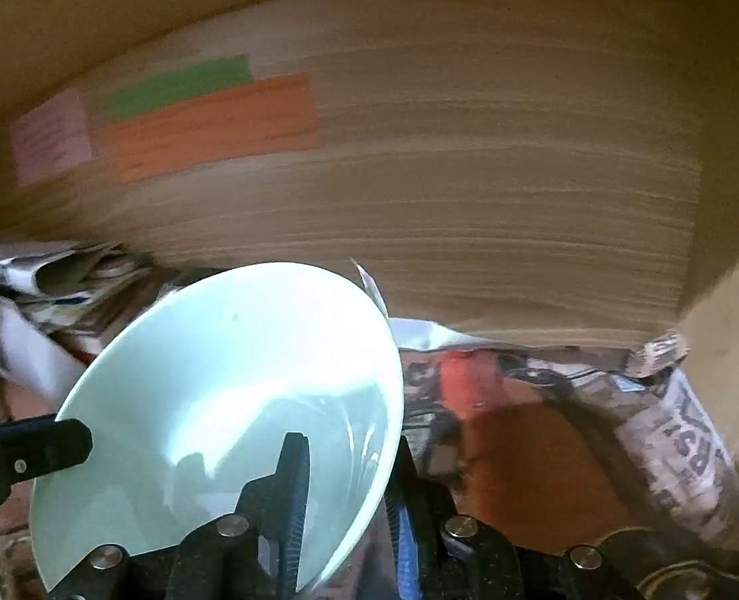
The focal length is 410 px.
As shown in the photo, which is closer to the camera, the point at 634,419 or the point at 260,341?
the point at 260,341

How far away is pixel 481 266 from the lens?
0.335 meters

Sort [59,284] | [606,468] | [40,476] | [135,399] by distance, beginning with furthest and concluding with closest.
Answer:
[59,284]
[606,468]
[135,399]
[40,476]

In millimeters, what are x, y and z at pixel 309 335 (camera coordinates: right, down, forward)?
(-23, 14, 158)

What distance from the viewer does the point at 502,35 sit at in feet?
0.797

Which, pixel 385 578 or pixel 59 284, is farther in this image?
pixel 59 284

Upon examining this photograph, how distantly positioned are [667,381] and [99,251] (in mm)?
574

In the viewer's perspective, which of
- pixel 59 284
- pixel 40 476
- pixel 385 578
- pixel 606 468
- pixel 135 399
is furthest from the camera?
pixel 59 284

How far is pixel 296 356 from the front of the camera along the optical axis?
0.530ft

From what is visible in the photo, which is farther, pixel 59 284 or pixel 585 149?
pixel 59 284

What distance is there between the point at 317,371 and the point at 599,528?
0.209 metres

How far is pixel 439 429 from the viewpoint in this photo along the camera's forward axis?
0.301m

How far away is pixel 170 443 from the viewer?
16.1 centimetres

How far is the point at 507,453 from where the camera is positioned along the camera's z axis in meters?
0.274

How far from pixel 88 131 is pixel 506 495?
1.608 feet

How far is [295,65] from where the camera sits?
0.917 ft

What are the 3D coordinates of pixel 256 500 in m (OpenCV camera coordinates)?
(-0.026, 0.046, 0.084)

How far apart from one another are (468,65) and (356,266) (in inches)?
7.53

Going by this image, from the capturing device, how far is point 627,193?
27.6 centimetres

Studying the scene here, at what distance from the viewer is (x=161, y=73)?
0.291 m

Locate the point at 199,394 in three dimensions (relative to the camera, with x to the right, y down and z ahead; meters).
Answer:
(-0.076, 0.041, 0.170)

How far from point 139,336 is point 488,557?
0.163 m

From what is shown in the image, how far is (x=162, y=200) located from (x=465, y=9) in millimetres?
312
